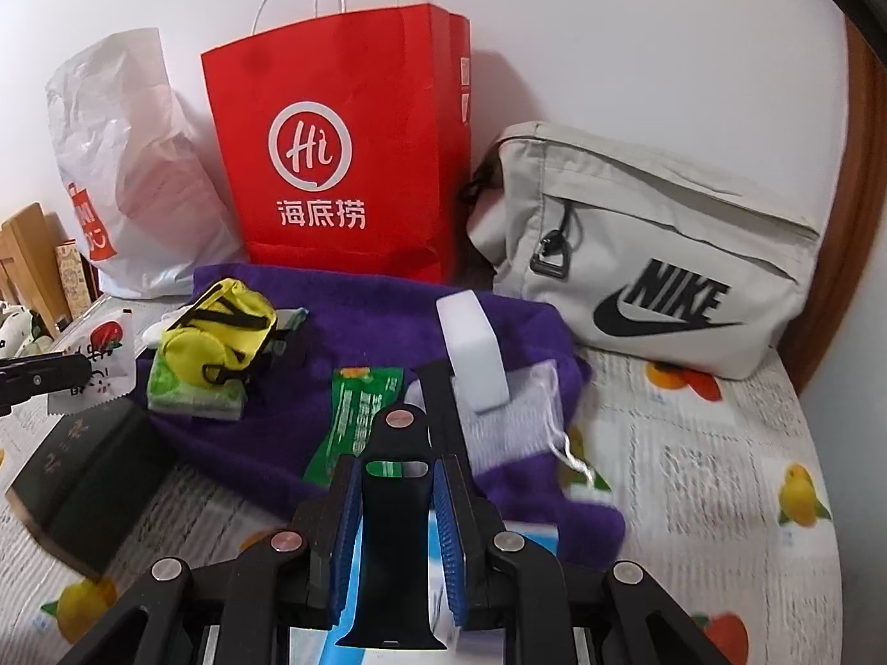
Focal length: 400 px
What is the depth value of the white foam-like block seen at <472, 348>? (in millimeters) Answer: 229
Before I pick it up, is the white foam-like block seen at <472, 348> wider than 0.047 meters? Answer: No
